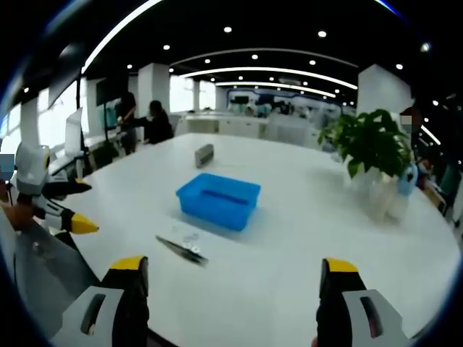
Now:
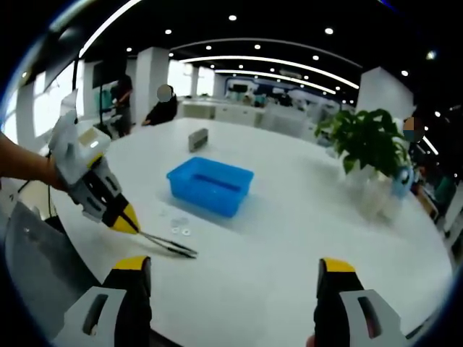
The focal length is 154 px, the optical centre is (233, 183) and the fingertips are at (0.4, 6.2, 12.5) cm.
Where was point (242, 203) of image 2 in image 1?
[251, 216]
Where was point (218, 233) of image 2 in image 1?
[228, 246]
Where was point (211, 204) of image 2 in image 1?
[220, 219]
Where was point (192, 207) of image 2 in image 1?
[202, 222]
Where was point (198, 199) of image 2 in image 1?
[208, 215]
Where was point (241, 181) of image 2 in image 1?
[249, 195]
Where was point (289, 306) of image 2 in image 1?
[296, 311]
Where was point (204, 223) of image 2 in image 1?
[214, 237]
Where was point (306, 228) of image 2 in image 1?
[313, 236]
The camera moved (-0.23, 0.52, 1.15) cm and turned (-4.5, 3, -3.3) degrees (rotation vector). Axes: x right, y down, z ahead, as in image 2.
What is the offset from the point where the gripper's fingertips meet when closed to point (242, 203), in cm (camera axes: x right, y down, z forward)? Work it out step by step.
In image 1: (251, 216)
Lens distortion: small
Without the rotation = (251, 216) rotated by (4.5, -3, 3.3) degrees = (241, 204)
Shift in x = 241 − 242 = -1 px, too small to triangulate
Estimated depth ≈ 35.1 cm
Right of the camera = (x − centre x) × depth / focal length = (242 − 233) × 35.1 / 154 = 2.1 cm
Down from the camera = (y − centre y) × depth / focal length = (203 − 183) × 35.1 / 154 = 4.6 cm
Offset = (right, down, depth) − fingertips = (2.1, 4.6, 35.1) − (0.4, 6.2, 12.5) = (1.7, -1.6, 22.6) cm
Would the fingertips close on that exact spot? no
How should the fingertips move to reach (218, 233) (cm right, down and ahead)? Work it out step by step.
In image 1: (228, 246)
Lens distortion: small
Without the rotation = (228, 246) rotated by (4.5, -3, 3.3) degrees = (217, 232)
Shift in x = 217 − 218 = -1 px, too small to triangulate
Estimated depth ≈ 27.2 cm
Right of the camera ≈ -2.8 cm
Down from the camera ≈ 9.1 cm
Offset = (right, down, depth) − fingertips = (-2.8, 9.1, 27.2) − (0.4, 6.2, 12.5) = (-3.2, 2.9, 14.7) cm
Would the fingertips close on that exact spot? no
